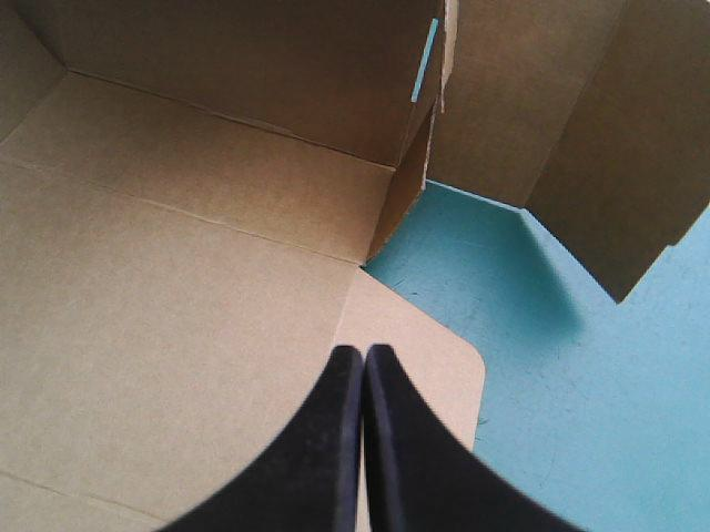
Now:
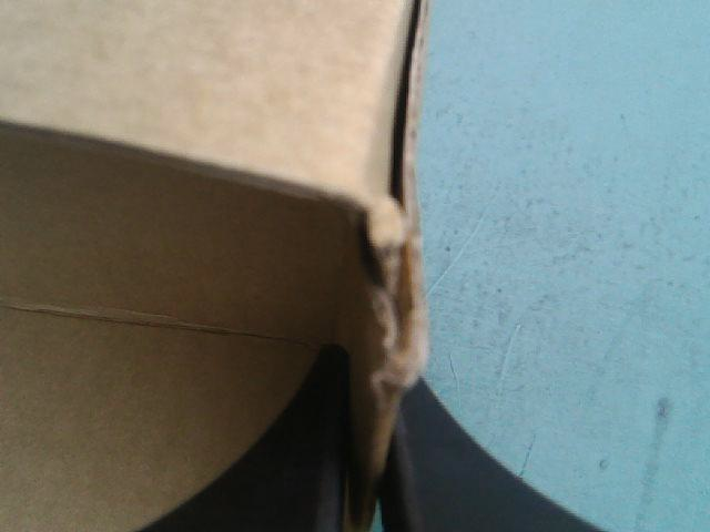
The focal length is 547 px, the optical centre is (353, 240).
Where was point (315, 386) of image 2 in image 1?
on the gripper
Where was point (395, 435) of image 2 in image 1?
on the gripper
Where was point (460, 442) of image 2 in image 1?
on the gripper
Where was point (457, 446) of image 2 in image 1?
on the gripper
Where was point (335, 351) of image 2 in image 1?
on the gripper
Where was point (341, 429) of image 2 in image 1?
on the gripper
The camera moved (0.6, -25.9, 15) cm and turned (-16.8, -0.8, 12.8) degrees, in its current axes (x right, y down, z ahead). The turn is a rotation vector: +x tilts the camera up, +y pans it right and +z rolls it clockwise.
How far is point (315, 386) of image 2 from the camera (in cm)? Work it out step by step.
Same point in image 1: it moves with the camera, so can't triangulate
Depth ~ 9.8 cm
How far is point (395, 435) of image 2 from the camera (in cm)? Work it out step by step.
Same point in image 1: it moves with the camera, so can't triangulate
Depth ~ 8.3 cm
